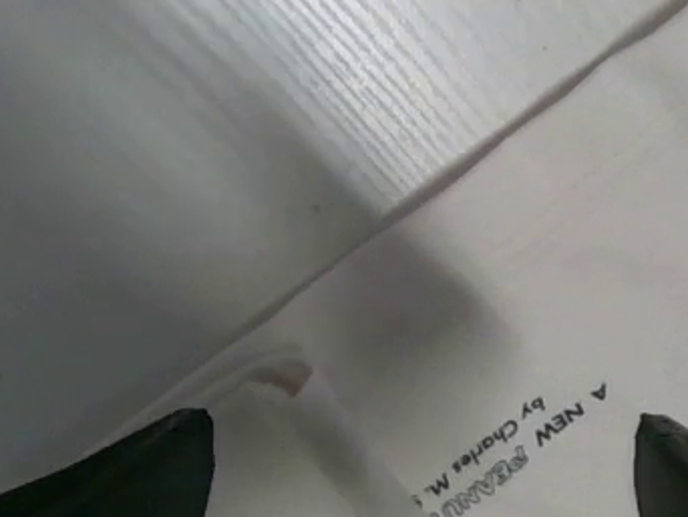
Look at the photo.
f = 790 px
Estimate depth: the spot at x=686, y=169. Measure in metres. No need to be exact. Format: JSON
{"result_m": 0.19}
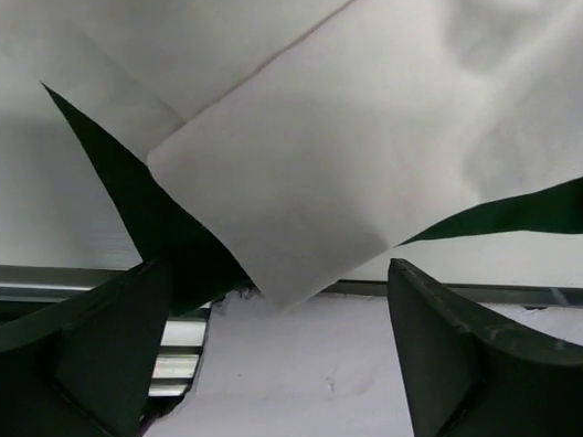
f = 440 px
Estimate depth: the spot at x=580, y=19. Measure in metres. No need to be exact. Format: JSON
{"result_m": 0.12}
